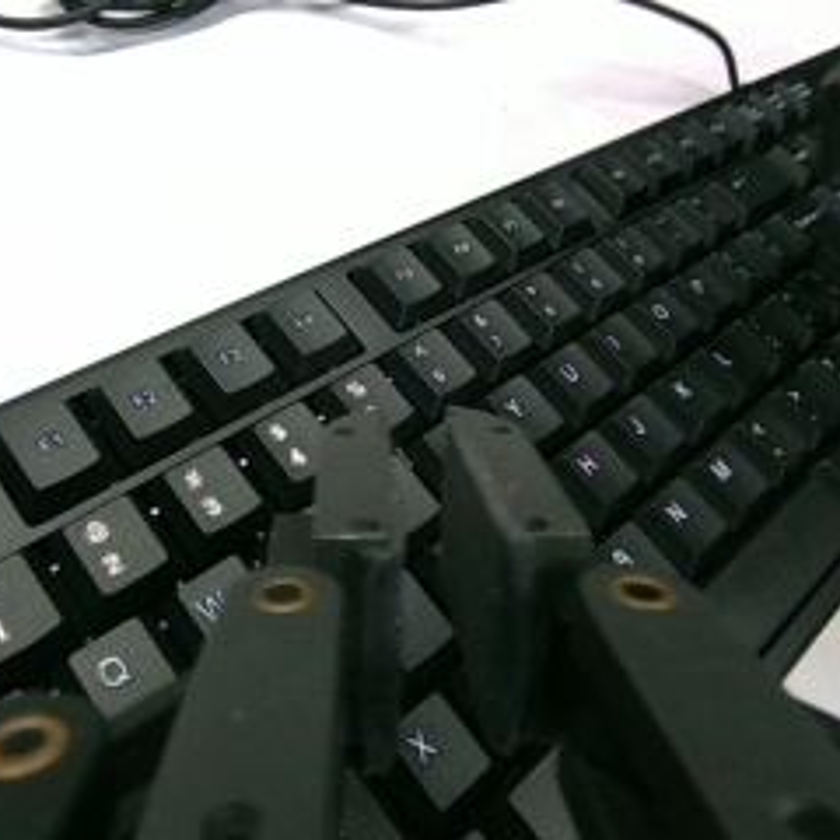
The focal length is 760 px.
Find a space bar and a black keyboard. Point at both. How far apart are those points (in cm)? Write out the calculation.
Space bar: pixel (778, 568), depth ≈ 16.0 cm
Black keyboard: pixel (684, 306), depth ≈ 19.6 cm
Difference across the image ≈ 6.1 cm
Depth difference = 19.6 − 16.0 = 3.6 cm
Total distance = √(difference across the image² + depth difference²) = √(6.1² + 3.6²) = 7.1 cm
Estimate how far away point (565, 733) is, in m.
0.077
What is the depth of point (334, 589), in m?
0.072
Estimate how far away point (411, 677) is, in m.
0.126
